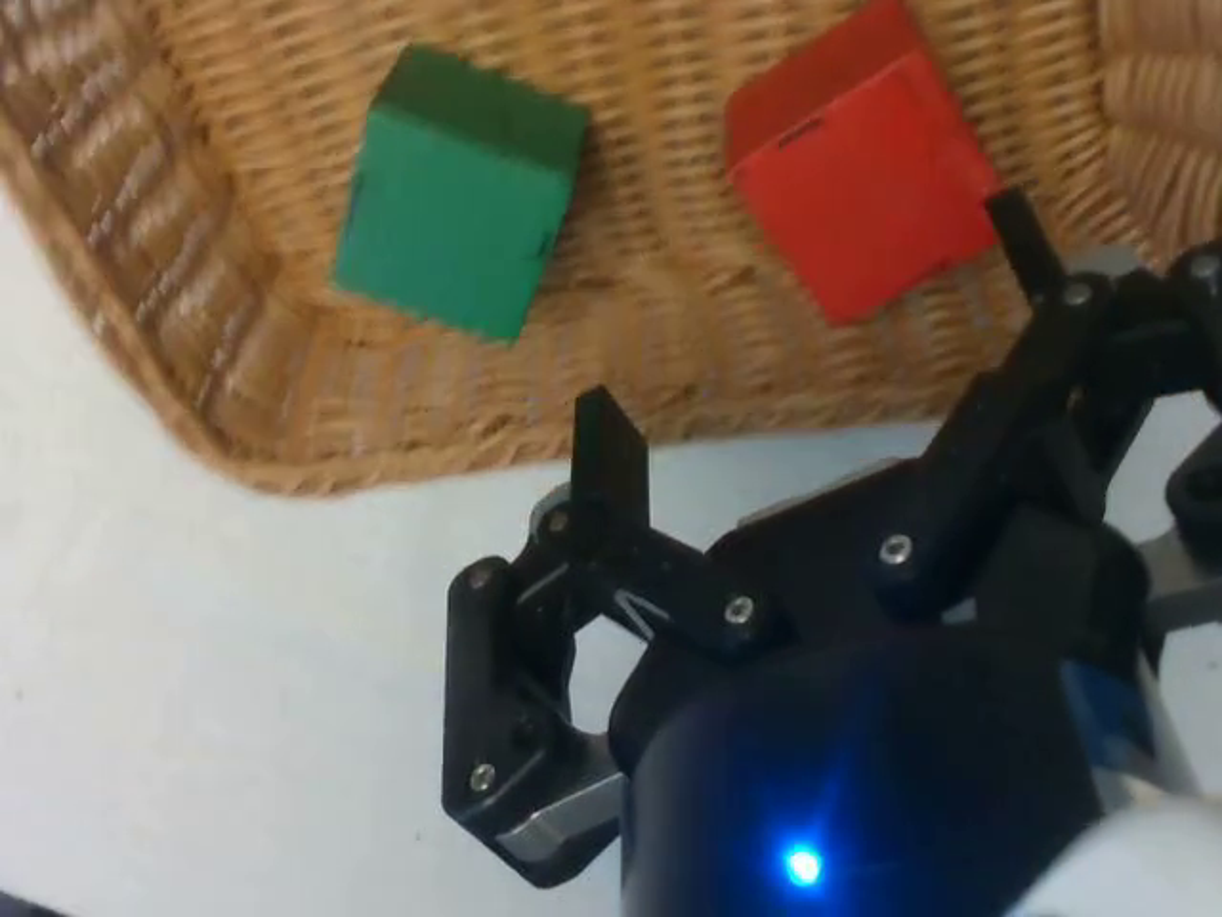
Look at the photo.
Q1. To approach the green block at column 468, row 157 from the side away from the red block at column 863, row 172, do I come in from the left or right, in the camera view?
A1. left

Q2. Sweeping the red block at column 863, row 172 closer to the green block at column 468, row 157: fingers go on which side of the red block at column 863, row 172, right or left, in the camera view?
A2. right

